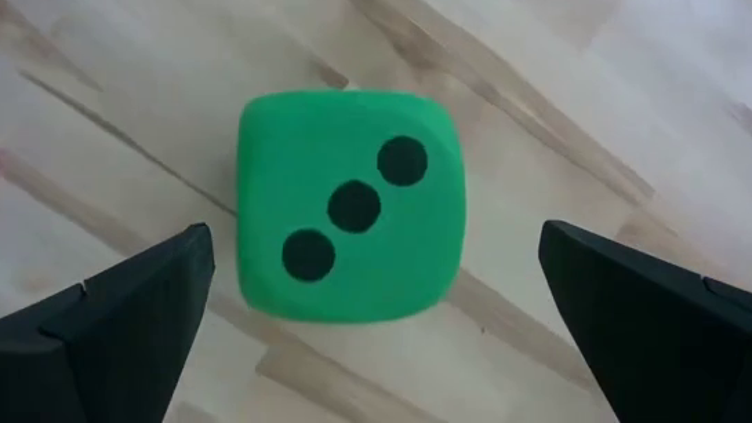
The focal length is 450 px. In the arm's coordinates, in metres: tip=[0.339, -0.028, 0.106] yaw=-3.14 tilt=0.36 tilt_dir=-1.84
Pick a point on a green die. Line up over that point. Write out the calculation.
Green die: at (349, 208)
Where the gripper would land: (368, 227)
Offset right in the image ≈ -0.006 m
Offset up in the image ≈ 0.006 m
Image right, in the arm's axes = (cos(yaw), sin(yaw)) = (cos(-3.14), sin(-3.14)) = (-1.000, -0.002)
Image up, in the arm's axes = (-sin(yaw), cos(yaw)) = (0.002, -1.000)
Move = offset right × image right + offset up × image up = -0.006 × (-1.000, -0.002) + 0.006 × (0.002, -1.000) = (0.006, -0.006) m
New position = tip + move = (0.339, -0.028) + (0.006, -0.006) = (0.345, -0.034) m
Distance to move = √(0.006² + (-0.006)²) = 0.008 m
Lined up before the move (within 0.02 m)? 0.008 < 0.02, so yes
